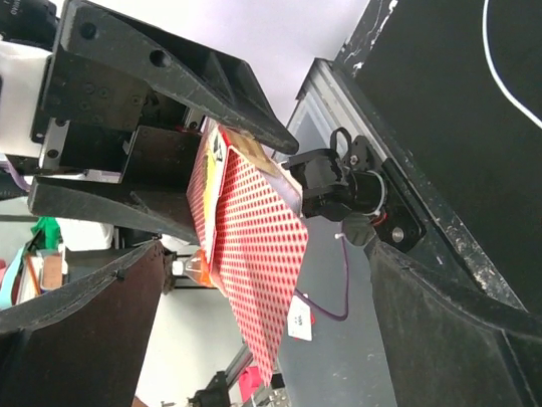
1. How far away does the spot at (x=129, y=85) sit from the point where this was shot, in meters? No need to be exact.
0.21 meters
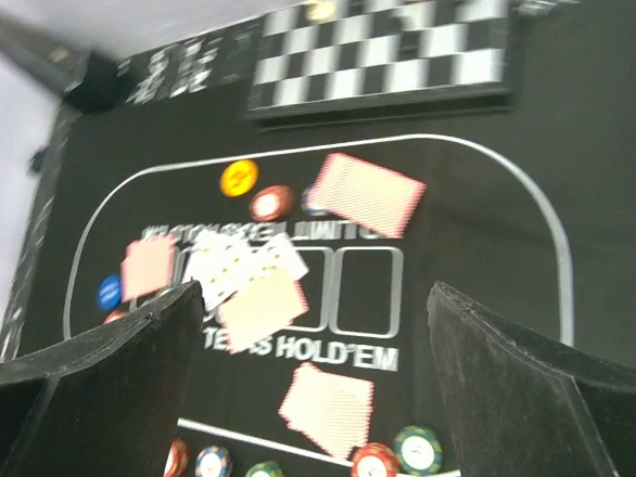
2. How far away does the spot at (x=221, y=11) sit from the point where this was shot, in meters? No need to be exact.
0.63 meters
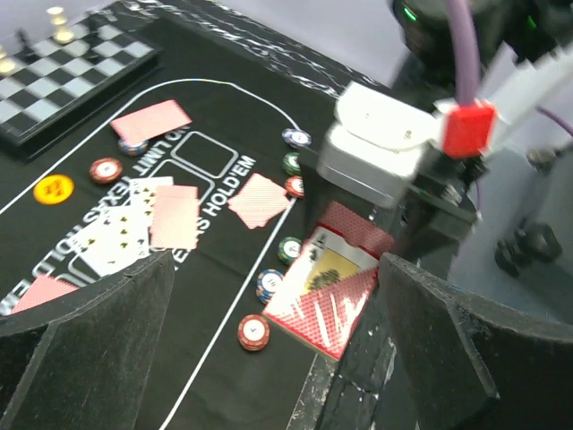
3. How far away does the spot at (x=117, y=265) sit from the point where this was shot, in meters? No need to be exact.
0.48 meters
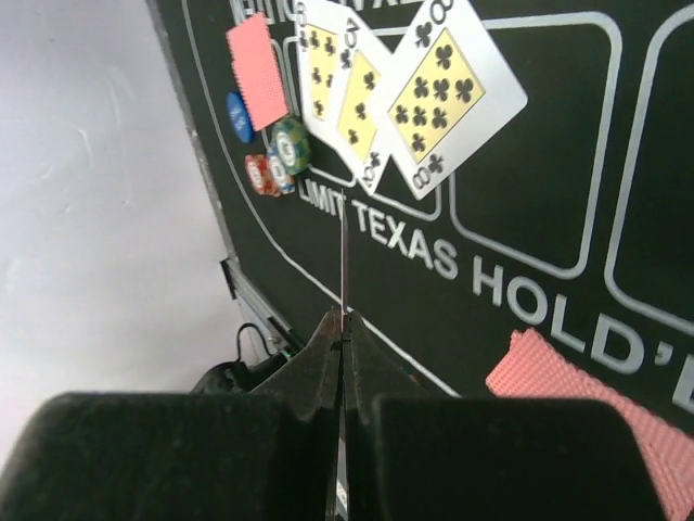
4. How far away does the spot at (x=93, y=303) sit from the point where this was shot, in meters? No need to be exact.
0.74 meters
